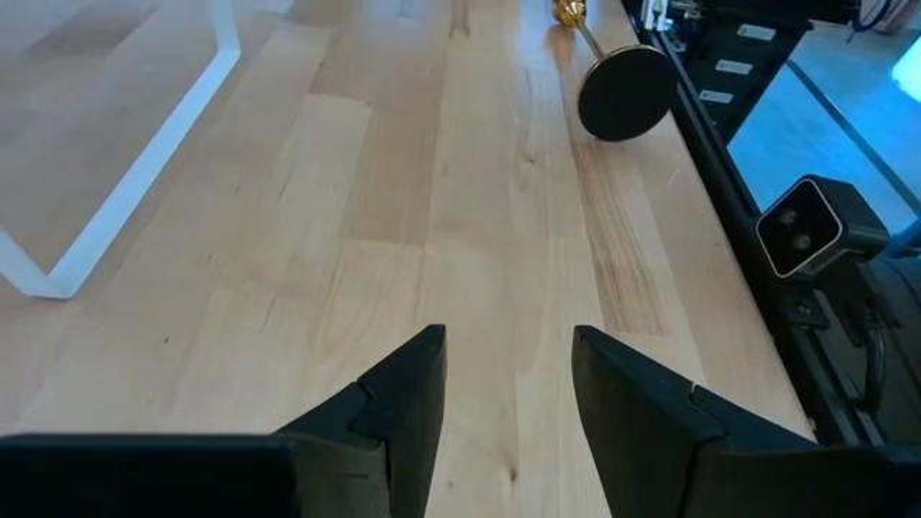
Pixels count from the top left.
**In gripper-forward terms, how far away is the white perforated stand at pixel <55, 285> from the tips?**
About 87 millimetres.

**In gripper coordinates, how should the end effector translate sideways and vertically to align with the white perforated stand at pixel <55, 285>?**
Left by 188 millimetres; down by 22 millimetres.

